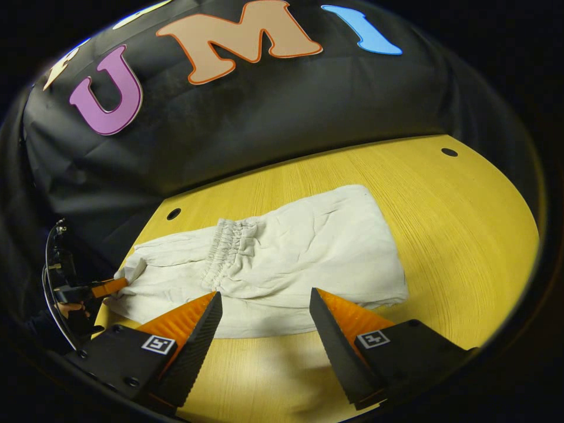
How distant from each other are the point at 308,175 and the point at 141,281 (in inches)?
19.19

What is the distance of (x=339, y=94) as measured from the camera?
37.2 cm

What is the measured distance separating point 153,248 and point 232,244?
0.267 metres

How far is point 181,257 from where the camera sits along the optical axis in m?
0.331

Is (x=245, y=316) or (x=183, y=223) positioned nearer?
(x=245, y=316)

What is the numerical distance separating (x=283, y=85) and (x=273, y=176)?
0.915 feet

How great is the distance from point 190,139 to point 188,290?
40.2cm

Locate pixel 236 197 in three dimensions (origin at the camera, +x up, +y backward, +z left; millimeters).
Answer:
(43, -484, 119)

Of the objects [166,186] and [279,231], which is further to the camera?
[166,186]

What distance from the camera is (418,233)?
0.783ft

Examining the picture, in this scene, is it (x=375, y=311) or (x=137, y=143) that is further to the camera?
(x=137, y=143)

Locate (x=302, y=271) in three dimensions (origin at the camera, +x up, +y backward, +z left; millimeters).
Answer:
(-84, -221, -27)

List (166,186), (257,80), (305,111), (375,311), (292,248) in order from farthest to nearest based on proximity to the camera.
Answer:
(166,186) > (305,111) > (257,80) > (292,248) > (375,311)

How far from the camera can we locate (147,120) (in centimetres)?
33.0

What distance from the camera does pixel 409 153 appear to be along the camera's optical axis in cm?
41.0

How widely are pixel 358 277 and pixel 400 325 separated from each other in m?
0.122

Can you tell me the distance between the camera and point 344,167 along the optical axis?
1.453 feet

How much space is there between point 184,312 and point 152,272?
0.320m

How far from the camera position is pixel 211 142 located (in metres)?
0.436

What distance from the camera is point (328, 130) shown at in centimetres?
45.0

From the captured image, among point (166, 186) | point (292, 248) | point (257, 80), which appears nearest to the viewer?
point (292, 248)

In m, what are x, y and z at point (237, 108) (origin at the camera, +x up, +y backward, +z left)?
(0.281, -0.382, 0.099)

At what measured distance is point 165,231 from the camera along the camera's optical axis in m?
0.465
